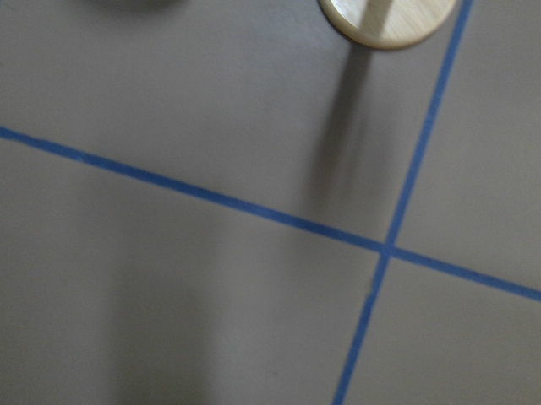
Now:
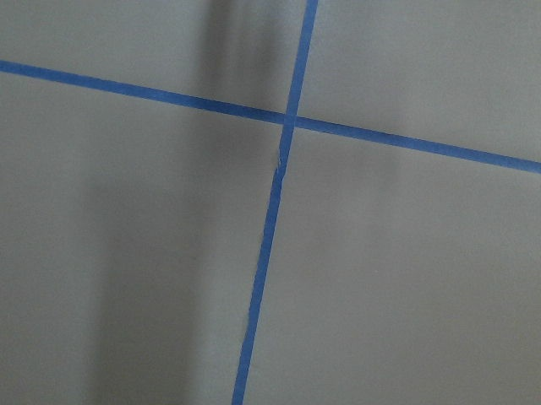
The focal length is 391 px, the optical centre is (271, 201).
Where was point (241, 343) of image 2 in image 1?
out of view
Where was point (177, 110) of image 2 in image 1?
[280, 228]
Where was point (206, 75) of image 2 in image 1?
[312, 197]
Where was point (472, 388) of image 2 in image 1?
out of view
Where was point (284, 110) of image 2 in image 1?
[382, 240]
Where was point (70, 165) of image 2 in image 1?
[168, 272]
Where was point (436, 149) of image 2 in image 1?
[523, 293]
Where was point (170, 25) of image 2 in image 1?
[283, 144]
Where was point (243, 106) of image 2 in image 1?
[344, 231]
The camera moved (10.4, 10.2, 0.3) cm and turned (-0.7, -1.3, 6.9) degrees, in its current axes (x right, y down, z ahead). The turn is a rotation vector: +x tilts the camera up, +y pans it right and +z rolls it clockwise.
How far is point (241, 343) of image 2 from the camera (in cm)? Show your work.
In image 1: out of view, so can't triangulate
Estimated depth ≈ 35.8 cm
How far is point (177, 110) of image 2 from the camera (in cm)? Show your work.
In image 1: (280, 228)
Lens distortion: small
Corrected for the turn = (280, 228) rotated by (0.7, 1.3, -6.9) degrees = (292, 221)
Shift in x = 292 - 177 = 115 px
Pixels from centre = 292 - 271 = 21 px
Depth = (focal length × move right - pixels from centre × move ahead) / shift = (391 × 10.4 - 21 × 0.3) / 115 = (4066.4 - 6.3) / 115 = 4060.1 / 115 = 35.3 cm
